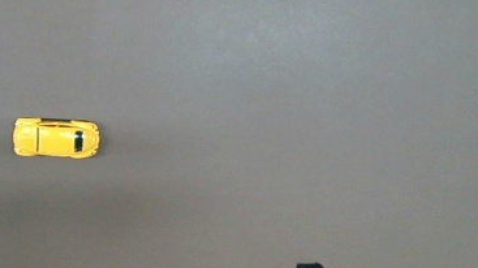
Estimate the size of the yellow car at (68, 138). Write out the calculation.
Physical span: about 10.4 cm
Opposite edges: (13, 136), (99, 140)
Apparent span = sqrt((99 - 13)^2 + (140 - 136)^2) = 86 px
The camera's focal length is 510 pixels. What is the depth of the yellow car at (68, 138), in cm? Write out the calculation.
Depth = focal length * physical span / apparent span = 510 * 10.4 / 86 = 61.7 cm
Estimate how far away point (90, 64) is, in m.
0.635
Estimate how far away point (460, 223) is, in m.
0.636
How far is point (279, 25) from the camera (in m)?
0.630
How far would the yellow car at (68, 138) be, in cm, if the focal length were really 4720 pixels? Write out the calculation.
Depth = focal length * physical span / apparent span = 4720 * 10.4 / 86 = 570.8 cm
